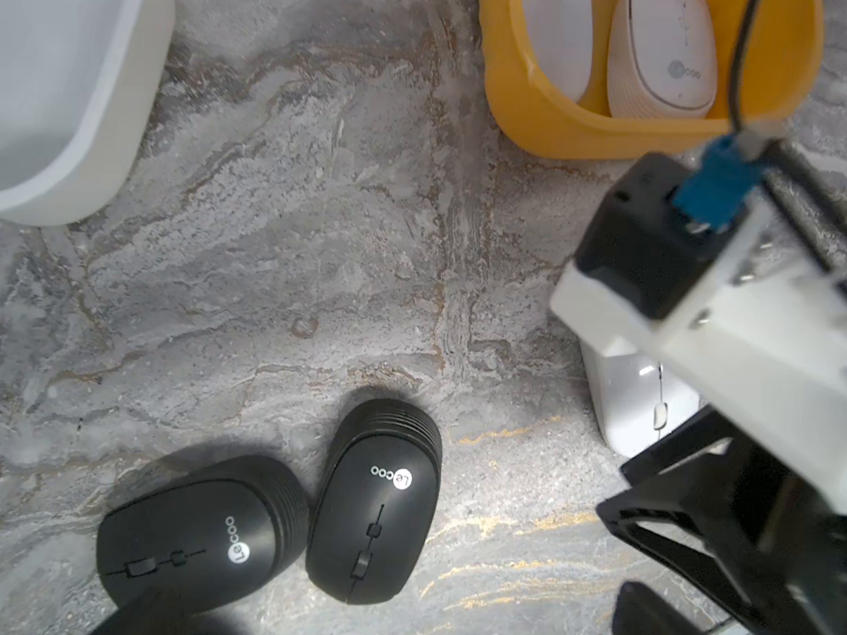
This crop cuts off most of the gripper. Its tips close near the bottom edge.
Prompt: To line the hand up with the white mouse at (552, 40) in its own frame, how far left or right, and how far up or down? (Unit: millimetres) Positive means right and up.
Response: 82, 117

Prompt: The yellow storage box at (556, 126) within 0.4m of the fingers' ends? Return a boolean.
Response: true

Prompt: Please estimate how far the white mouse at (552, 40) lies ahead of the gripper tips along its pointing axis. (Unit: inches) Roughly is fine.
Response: 9

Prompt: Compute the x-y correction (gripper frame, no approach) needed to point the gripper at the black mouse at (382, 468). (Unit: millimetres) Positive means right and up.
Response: -8, -56

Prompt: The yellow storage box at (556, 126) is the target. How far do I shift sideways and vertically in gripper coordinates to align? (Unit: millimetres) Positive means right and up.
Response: 75, 80

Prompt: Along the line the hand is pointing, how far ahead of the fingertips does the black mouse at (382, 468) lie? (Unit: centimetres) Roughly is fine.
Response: 11

